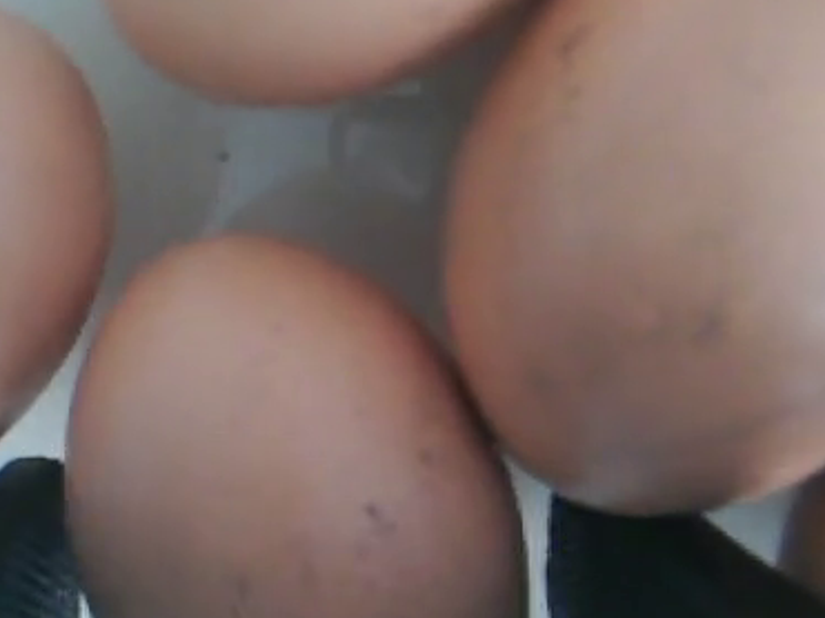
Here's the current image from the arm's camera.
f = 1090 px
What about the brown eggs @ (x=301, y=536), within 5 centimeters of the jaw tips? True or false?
True.
